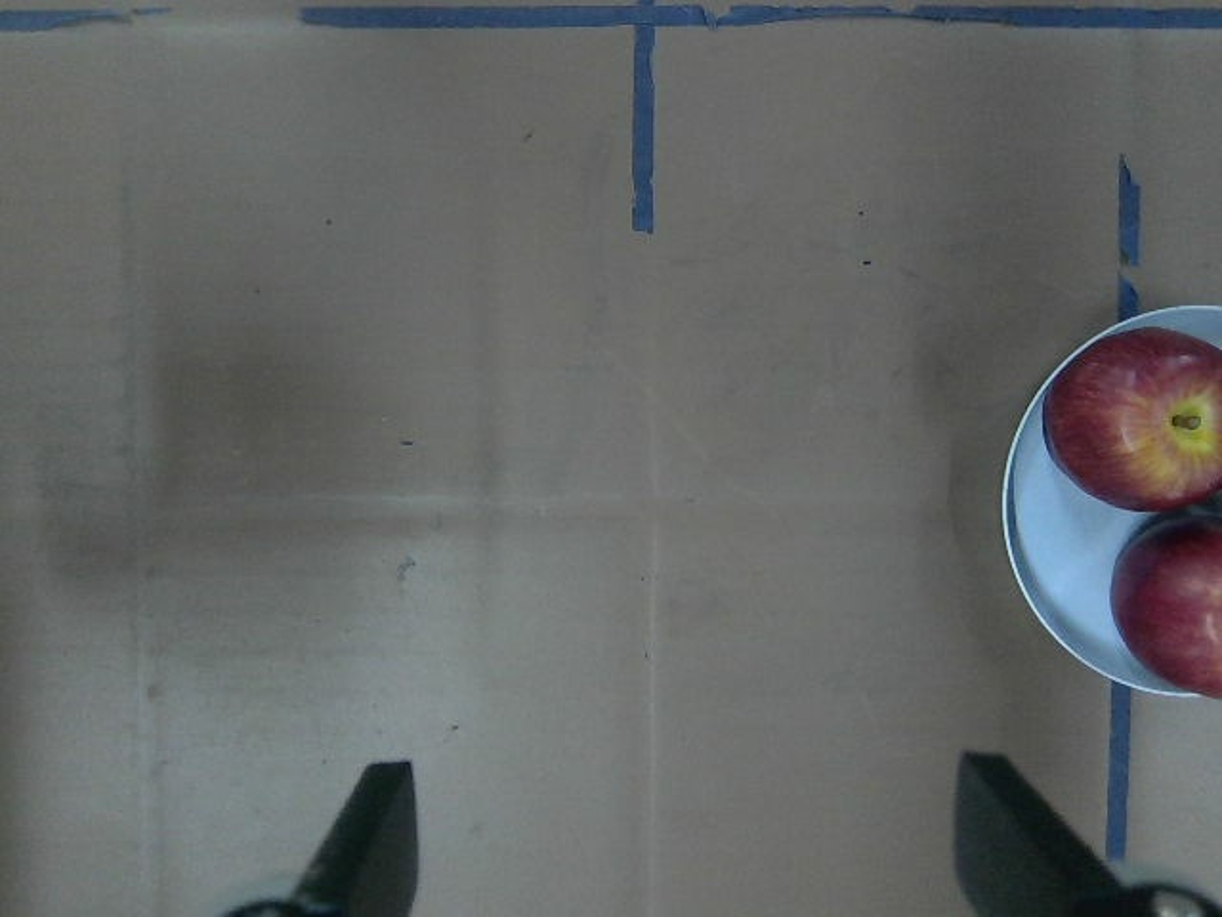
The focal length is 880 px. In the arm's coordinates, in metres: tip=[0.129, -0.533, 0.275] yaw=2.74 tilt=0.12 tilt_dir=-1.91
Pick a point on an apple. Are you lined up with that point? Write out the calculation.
Apple: pixel (1135, 402)
Spot straight below the gripper: (648, 594)
Offset right in the image: about 0.197 m
Offset up in the image: about 0.083 m
Image right, in the arm's axes = (cos(yaw), sin(yaw)) = (cos(2.74), sin(2.74)) = (-0.920, 0.391)
Image up, in the arm's axes = (-sin(yaw), cos(yaw)) = (-0.391, -0.920)
Move = offset right * image right + offset up * image up = 0.197 * (-0.920, 0.391) + 0.083 * (-0.391, -0.920) = (-0.214, 0.001) m
Goal = tip + move = (0.129, -0.533) + (-0.214, 0.001) = (-0.085, -0.532) m
Distance to move = sqrt((-0.214)^2 + 0.001^2) = 0.214 m
Lined up (within 0.02 m)? 0.214 >= 0.02, so no
